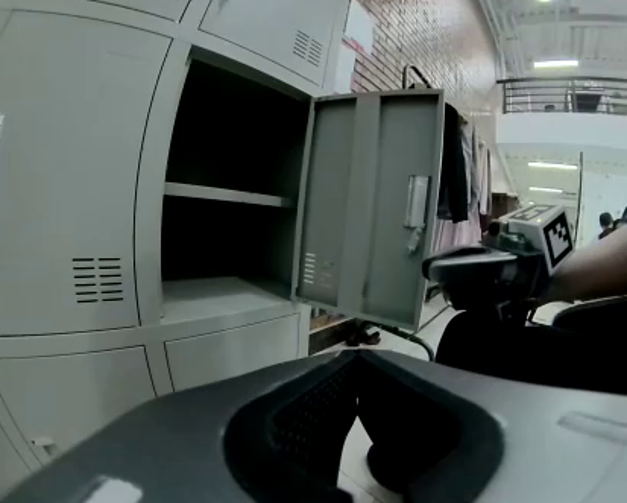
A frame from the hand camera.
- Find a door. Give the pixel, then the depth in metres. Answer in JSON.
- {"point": [374, 222], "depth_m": 0.399}
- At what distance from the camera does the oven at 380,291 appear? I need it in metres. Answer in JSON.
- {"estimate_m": null}
